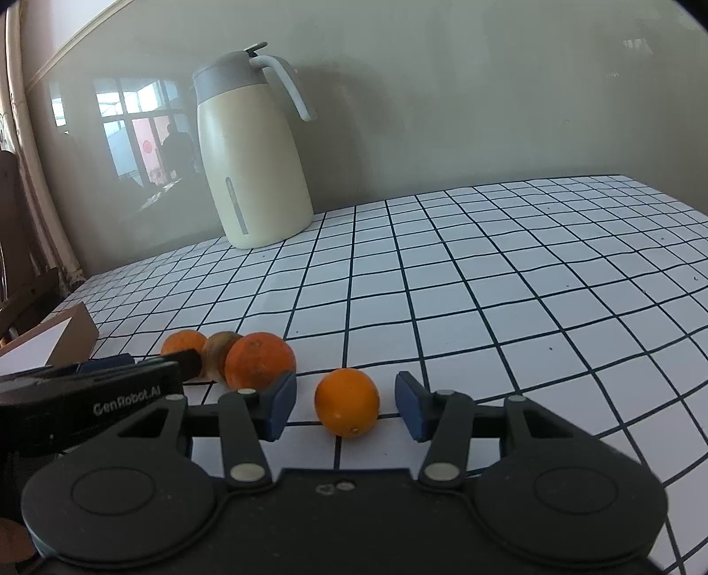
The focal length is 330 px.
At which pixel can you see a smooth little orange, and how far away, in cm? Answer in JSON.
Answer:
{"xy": [347, 401], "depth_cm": 12.8}

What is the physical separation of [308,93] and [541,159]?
0.402 metres

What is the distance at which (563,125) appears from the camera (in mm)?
421

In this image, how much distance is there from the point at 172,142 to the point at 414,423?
0.599 meters

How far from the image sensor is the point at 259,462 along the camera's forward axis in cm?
6.0

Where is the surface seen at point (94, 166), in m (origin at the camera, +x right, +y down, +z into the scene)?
(-0.527, -0.280, 0.497)

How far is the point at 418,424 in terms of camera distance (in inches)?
3.81

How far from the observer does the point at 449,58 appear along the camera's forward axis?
395 mm

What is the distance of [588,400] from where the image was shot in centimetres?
12.9

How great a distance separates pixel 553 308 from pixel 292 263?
0.264 m

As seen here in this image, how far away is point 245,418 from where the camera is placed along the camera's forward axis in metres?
0.079

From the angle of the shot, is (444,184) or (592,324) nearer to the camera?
(592,324)

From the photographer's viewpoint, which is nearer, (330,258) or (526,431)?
(526,431)

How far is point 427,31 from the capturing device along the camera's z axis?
374mm

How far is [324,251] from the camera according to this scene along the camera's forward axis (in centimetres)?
37.0

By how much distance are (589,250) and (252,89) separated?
420mm

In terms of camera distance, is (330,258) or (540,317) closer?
(540,317)

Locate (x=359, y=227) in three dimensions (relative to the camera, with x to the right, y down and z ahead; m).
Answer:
(0.016, -0.092, 0.410)
